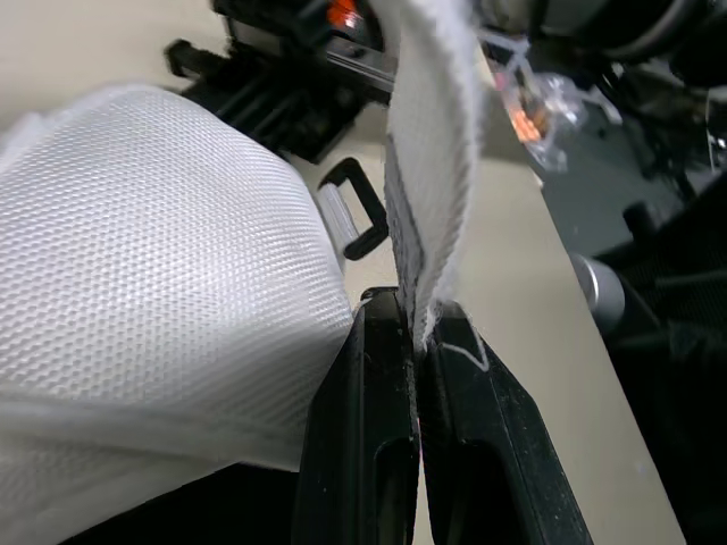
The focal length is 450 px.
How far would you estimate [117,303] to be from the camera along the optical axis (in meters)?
0.074

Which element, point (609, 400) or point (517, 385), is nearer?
point (517, 385)

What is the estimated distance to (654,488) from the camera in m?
0.187

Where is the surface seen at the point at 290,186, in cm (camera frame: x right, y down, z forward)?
(-2.1, -2.4, 12.5)

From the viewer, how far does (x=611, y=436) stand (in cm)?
19.3

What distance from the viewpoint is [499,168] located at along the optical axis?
0.269 metres

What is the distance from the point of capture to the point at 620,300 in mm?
382

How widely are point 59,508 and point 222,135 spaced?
90 mm

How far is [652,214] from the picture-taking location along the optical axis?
60.9cm

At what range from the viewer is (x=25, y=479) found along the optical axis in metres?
0.065

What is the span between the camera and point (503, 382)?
0.065 m

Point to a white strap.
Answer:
(431, 147)

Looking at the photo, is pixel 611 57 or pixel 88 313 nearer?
pixel 88 313

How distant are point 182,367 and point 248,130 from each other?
3.55 inches

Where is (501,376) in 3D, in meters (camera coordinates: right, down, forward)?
(0.020, 0.015, 0.066)

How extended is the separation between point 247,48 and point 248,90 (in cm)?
1.6

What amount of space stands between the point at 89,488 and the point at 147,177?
59 millimetres

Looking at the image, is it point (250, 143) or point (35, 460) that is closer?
point (35, 460)
